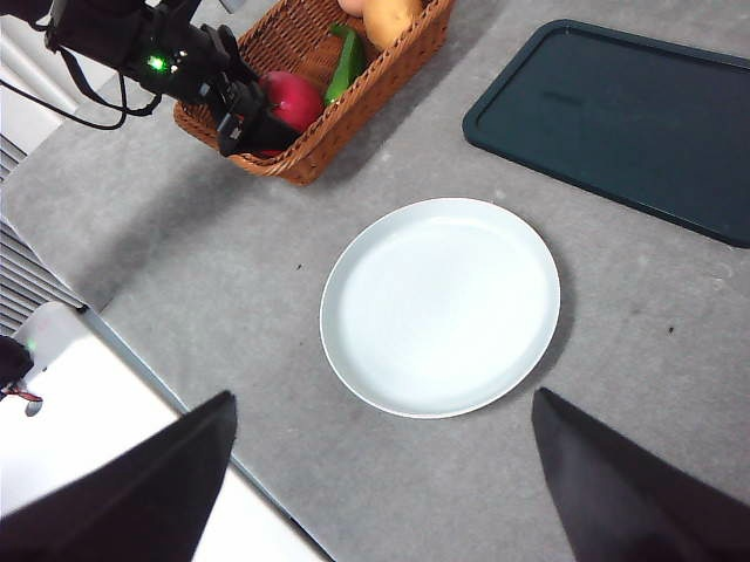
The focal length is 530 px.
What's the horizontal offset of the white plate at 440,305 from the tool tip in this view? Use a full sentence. The TCP must translate sideways to align with the white plate at 440,305, by 0.043 meters right.
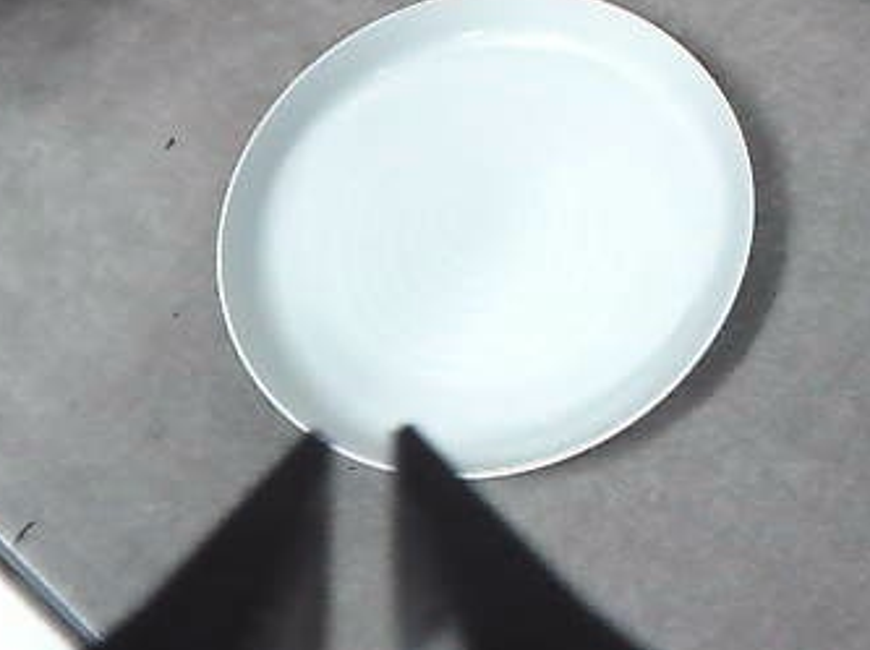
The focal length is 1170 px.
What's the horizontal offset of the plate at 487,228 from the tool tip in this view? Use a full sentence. The TCP must translate sideways to align with the plate at 487,228, by 0.045 meters right.
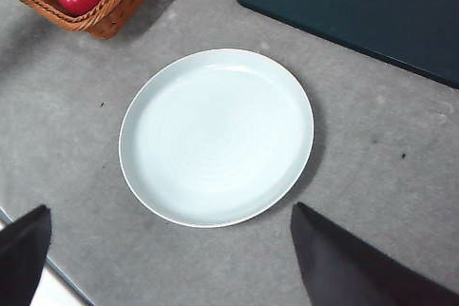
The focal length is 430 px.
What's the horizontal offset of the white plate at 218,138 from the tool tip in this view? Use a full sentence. The TCP must translate sideways to align with the white plate at 218,138, by 0.044 meters right.
